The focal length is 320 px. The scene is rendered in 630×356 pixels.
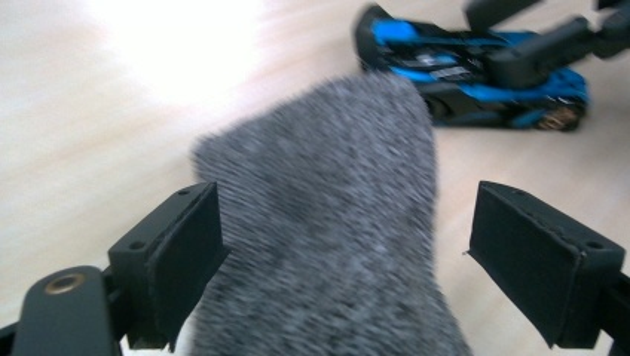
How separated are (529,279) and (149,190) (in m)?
0.146

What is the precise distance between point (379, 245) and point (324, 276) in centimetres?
2.0

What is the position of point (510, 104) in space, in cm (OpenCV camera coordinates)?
(10.7, -4.1, 17.6)

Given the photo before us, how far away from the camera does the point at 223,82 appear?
18.8 cm

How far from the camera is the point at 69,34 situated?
0.644 ft

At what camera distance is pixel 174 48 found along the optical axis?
200 mm

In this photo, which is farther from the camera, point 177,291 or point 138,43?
point 138,43

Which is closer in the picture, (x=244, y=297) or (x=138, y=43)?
(x=244, y=297)

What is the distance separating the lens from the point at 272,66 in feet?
0.658

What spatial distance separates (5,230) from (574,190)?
271 mm

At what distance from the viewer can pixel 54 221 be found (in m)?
0.134

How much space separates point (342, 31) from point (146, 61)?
0.130m

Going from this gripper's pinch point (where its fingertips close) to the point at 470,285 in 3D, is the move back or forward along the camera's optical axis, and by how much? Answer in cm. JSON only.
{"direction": "forward", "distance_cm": 2.5}

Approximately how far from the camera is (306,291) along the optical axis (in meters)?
0.102

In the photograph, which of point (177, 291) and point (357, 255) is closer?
point (177, 291)

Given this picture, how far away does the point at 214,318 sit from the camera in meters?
0.109

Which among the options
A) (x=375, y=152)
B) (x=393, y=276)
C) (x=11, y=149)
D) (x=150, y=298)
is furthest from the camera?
(x=11, y=149)

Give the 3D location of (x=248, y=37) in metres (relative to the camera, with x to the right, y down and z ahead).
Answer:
(-0.044, -0.093, 0.213)

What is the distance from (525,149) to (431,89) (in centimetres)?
7.1

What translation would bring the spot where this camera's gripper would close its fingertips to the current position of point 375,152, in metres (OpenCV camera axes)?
(0.013, -0.017, 0.007)

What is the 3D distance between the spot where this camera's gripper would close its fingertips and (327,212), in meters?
0.007

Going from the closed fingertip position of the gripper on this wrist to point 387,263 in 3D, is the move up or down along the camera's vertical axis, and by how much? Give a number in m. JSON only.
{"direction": "down", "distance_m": 0.019}

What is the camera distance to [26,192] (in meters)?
0.140

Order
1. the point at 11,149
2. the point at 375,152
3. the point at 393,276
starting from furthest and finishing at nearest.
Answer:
the point at 11,149
the point at 375,152
the point at 393,276

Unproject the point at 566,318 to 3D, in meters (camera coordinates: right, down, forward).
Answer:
(0.048, 0.027, 0.061)

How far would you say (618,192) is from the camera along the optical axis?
0.579 ft

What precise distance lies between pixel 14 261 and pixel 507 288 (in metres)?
0.170
